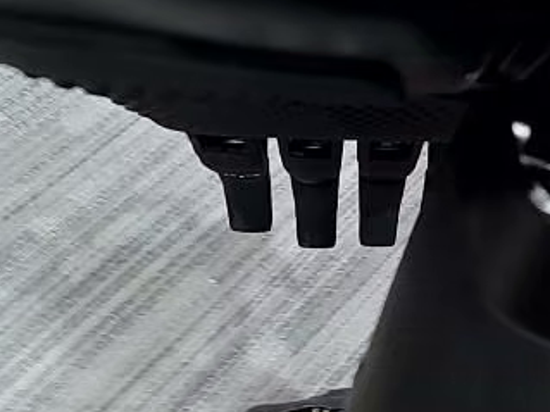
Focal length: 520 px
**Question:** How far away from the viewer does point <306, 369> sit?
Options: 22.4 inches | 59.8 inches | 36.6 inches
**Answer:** 22.4 inches

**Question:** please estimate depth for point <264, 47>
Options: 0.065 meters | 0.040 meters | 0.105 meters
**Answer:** 0.065 meters

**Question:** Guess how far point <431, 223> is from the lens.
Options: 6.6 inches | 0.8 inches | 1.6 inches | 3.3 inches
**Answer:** 3.3 inches

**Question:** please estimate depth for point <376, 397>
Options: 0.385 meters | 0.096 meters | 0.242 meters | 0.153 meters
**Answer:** 0.096 meters

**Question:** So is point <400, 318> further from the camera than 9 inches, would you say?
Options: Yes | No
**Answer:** No

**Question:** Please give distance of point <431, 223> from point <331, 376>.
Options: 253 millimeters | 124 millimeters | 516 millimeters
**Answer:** 516 millimeters

